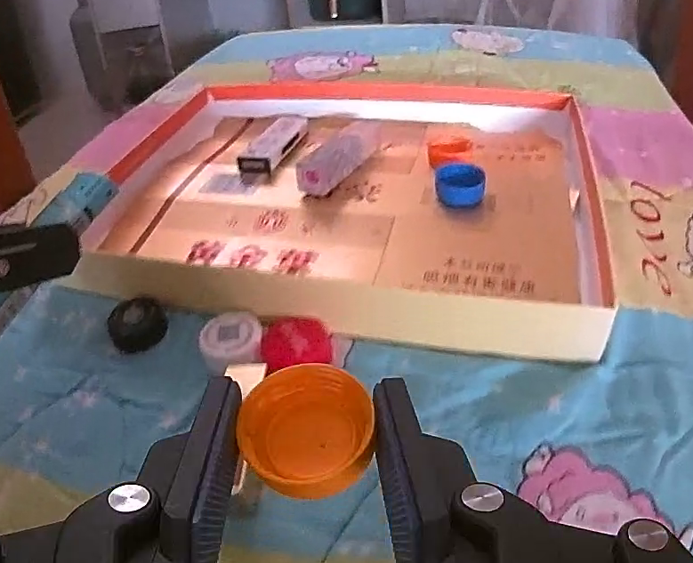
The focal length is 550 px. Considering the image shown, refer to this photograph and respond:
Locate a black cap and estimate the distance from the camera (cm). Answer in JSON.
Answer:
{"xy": [137, 325], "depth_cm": 25.4}

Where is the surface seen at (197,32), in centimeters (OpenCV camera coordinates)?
(-58.2, -98.6, 196.5)

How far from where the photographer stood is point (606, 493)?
0.177 m

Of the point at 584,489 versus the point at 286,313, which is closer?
the point at 584,489

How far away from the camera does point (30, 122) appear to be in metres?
2.417

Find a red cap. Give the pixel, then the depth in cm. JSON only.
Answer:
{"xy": [295, 341], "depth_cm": 23.7}

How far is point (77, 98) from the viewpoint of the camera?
2564mm

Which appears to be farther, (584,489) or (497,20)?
(497,20)

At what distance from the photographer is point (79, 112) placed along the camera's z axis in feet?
7.848

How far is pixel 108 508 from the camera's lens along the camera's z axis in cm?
7.1

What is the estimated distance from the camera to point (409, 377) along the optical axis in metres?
0.229

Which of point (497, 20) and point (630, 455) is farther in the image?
point (497, 20)

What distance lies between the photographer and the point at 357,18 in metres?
1.717

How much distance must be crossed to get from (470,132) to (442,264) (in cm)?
15.4

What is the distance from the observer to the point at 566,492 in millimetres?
180

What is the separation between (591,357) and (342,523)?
0.124m

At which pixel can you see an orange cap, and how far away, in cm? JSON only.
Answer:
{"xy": [306, 430], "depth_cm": 11.9}

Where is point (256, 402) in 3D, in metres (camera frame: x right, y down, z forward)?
(-0.020, 0.027, 0.120)

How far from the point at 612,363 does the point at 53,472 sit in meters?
0.247

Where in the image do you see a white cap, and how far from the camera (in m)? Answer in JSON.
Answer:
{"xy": [230, 338], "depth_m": 0.240}

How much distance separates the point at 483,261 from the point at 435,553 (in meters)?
0.223
